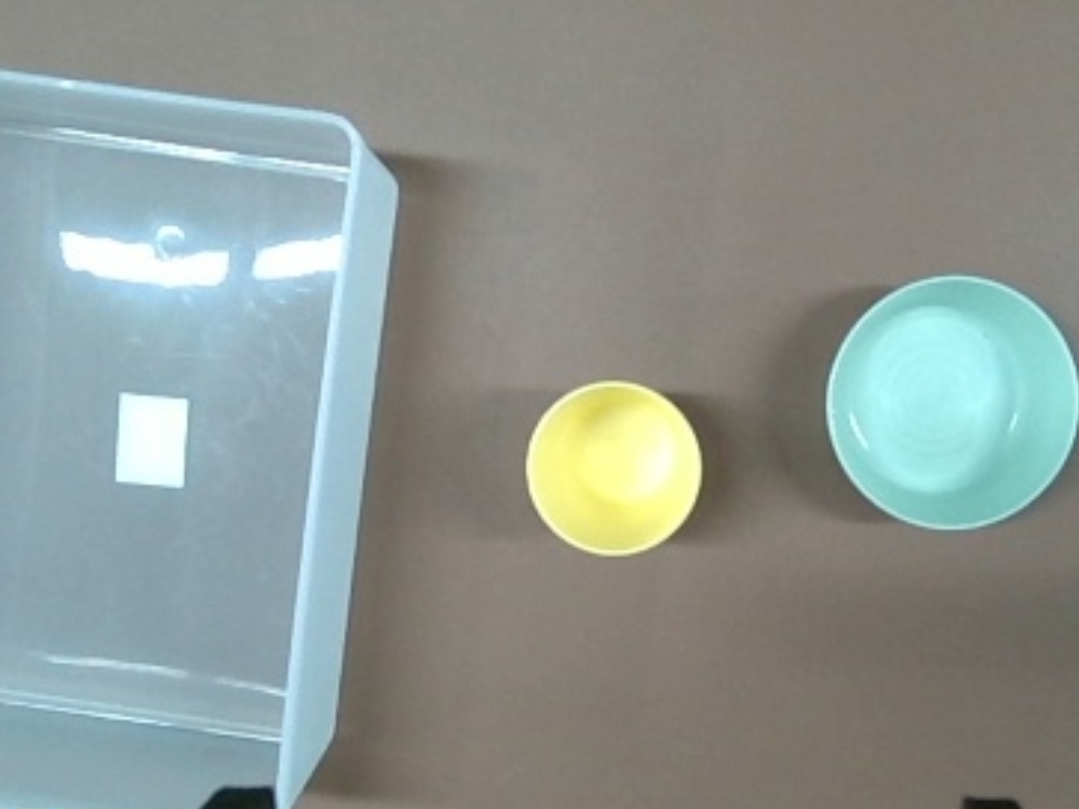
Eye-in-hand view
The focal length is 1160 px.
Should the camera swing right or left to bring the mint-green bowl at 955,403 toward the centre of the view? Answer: right
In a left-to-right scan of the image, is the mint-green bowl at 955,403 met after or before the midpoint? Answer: after
